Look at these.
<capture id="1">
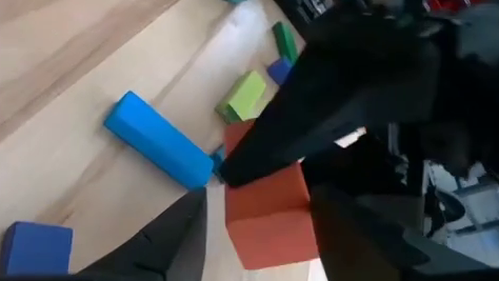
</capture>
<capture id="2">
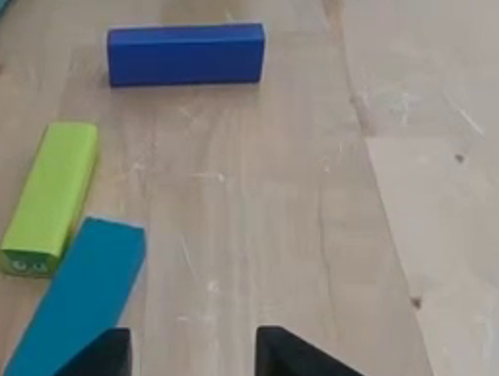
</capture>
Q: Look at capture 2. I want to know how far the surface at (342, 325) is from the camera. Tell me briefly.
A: Roughly 22.2 cm.
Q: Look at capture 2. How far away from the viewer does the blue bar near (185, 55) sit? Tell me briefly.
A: Approximately 31.2 cm.
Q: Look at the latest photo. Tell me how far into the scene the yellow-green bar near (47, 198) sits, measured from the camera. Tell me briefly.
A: Close to 23.8 cm.
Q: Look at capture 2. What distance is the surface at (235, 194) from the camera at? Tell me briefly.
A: The camera is 26.6 cm from the surface at (235, 194).
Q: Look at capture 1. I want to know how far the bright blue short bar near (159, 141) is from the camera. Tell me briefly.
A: 21.1 cm from the camera.
